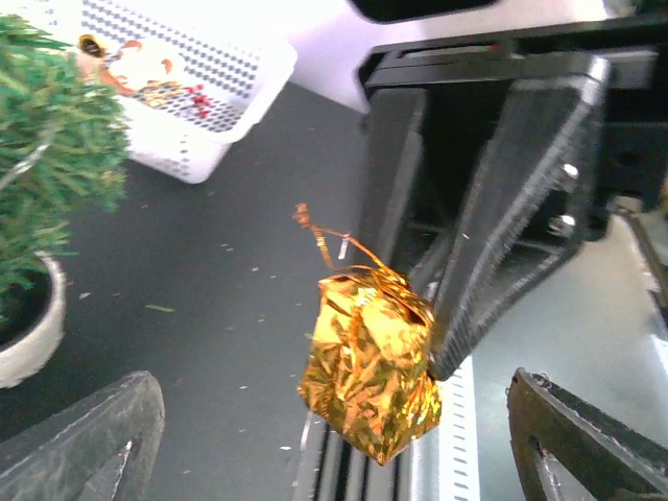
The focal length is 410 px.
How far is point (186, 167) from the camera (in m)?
0.458
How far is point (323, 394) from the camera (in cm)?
10.4
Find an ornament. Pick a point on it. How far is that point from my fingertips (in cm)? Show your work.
Where the fingertips would meet: pixel (338, 395), depth ≈ 9.6 cm
Ornament: pixel (371, 365), depth ≈ 9.8 cm
Forward = object depth - fingertip depth = 9.8 - 9.6 = 0.2 cm
Right of the fingertips ≈ 0.8 cm
Down from the fingertips ≈ -0.6 cm
Total distance = √(forward² + right² + down²) = √(0.2² + 0.8² + (-0.6)²) = 1.0 cm
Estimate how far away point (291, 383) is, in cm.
38.1
